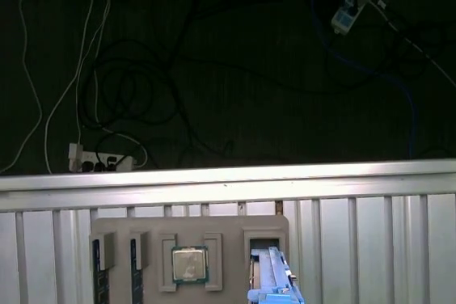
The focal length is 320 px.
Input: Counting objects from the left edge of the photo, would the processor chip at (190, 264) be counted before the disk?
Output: yes
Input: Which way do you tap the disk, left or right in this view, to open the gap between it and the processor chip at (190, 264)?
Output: right
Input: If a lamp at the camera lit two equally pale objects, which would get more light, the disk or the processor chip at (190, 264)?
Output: the disk
